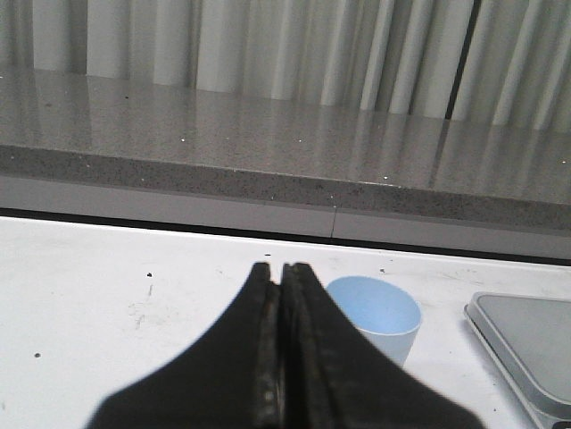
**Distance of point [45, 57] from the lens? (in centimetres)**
105.2 centimetres

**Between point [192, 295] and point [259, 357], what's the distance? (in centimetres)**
40.1 centimetres

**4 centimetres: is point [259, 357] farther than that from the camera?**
yes

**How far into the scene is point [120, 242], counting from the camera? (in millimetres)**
539 millimetres

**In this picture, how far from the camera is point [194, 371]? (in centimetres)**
6.8 centimetres

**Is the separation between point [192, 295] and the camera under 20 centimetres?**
no

